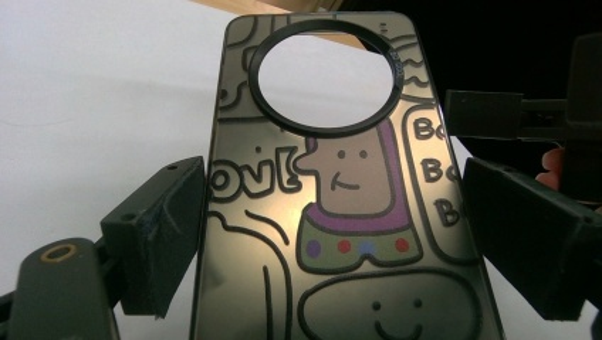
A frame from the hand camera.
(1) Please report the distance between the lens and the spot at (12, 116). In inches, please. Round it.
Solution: About 6 in from the camera.
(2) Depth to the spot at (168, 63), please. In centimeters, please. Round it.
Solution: I'd estimate 24 cm.
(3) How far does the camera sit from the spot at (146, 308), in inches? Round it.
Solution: Approximately 3 in.
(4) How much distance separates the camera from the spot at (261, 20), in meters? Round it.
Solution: I'd estimate 0.12 m.
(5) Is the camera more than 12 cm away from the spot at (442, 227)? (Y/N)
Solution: N.
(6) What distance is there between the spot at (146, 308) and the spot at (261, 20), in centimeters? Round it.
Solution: About 11 cm apart.
